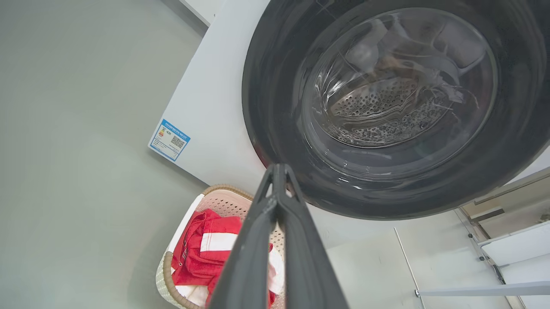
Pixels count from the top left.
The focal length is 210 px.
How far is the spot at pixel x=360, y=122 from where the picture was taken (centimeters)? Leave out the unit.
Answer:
40.9
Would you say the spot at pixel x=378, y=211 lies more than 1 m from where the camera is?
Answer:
no
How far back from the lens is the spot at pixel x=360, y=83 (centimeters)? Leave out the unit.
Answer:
36.1
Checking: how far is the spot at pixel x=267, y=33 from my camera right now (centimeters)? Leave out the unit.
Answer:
29.4
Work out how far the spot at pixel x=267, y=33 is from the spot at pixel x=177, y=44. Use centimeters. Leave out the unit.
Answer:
74.2
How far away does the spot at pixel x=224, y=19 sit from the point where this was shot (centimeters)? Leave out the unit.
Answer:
31.5
